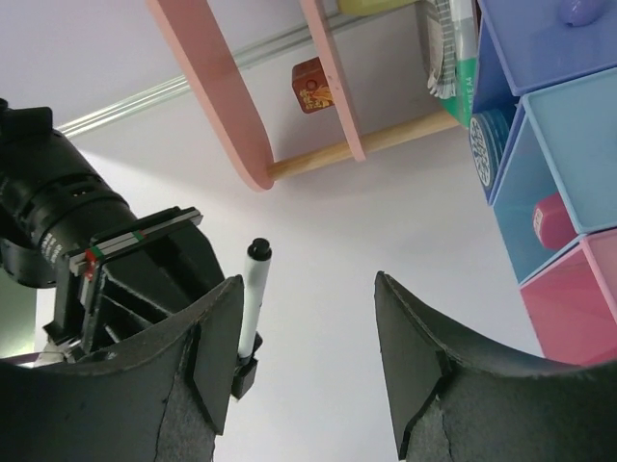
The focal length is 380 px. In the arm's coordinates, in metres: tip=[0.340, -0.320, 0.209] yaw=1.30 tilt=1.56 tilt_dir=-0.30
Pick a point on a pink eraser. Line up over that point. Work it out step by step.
Pink eraser: at (553, 228)
Spot straight below the gripper: (309, 279)
Offset right in the image ≈ 0.137 m
Offset up in the image ≈ -0.095 m, ignoring height (the point only appears above the landing spot because of the viewpoint)
Image right, in the arm's axes = (cos(yaw), sin(yaw)) = (cos(1.30), sin(1.30)) = (0.267, 0.964)
Image up, in the arm's axes = (-sin(yaw), cos(yaw)) = (-0.964, 0.267)
Move = offset right × image right + offset up × image up = 0.137 × (0.267, 0.964) + (-0.095) × (-0.964, 0.267) = (0.128, 0.107) m
New position = tip + move = (0.340, -0.320) + (0.128, 0.107) = (0.468, -0.213) m
Distance to move = √(0.128² + 0.107²) = 0.167 m
Lined up before moving (within 0.02 m)? 0.167 ≥ 0.02, so no
